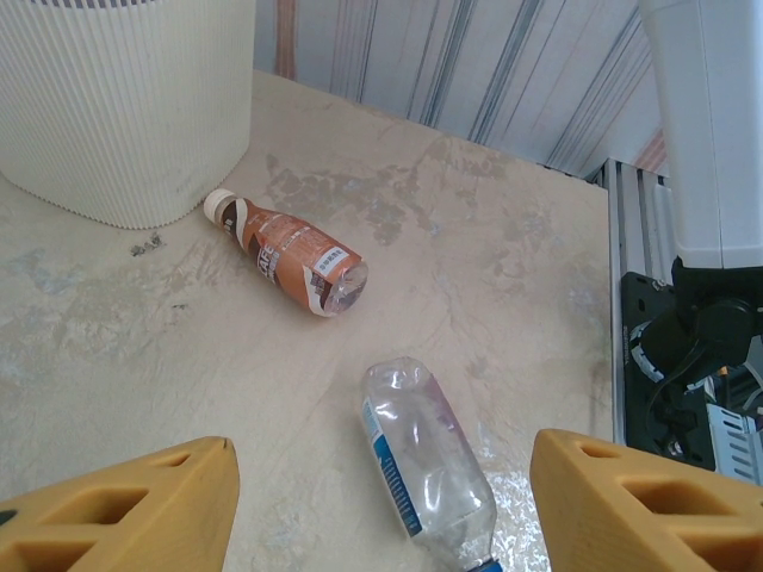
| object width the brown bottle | 5 cm |
